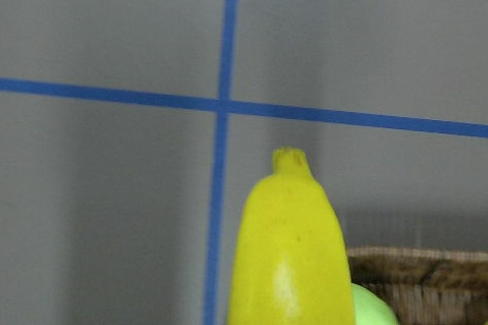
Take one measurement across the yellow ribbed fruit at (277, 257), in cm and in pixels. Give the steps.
Real size ≈ 3.3 cm
Edges: (234, 257), (346, 257)
Size in pixels = 346 − 234 = 112 px
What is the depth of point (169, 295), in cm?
37.4
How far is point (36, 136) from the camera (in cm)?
38.2
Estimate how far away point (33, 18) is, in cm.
38.5
